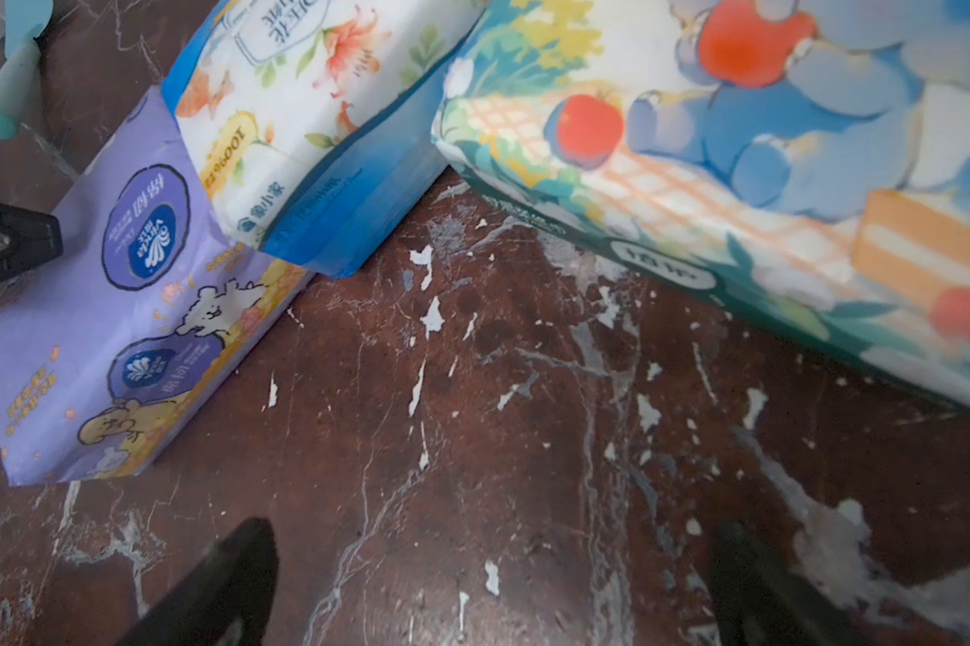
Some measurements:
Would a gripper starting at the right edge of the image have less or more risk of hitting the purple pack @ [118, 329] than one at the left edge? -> Less.
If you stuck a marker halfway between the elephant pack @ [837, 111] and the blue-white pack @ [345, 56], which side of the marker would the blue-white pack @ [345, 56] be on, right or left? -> Left.
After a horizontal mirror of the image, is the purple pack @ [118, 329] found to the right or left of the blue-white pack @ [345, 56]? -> Right.
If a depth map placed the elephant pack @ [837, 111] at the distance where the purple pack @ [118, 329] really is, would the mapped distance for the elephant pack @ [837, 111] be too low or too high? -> Too high.
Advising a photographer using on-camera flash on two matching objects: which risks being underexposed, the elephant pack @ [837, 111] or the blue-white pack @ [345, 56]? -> The blue-white pack.
